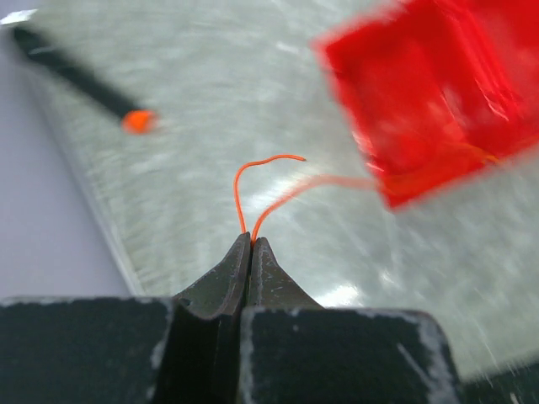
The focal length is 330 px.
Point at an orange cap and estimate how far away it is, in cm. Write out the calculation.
Position in the image: (137, 122)
Endpoints: (122, 122), (154, 122)
Size in the image = 154 - 122 = 32 px
Actual size ≈ 4.0 cm
Distance from the camera = focal length × actual size / size in the image = 330 × 4.0 / 32 = 41.2 cm
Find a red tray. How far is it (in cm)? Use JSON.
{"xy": [434, 77], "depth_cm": 35.6}
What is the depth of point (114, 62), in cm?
45.4
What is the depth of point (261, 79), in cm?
40.5
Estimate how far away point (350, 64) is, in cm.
37.1
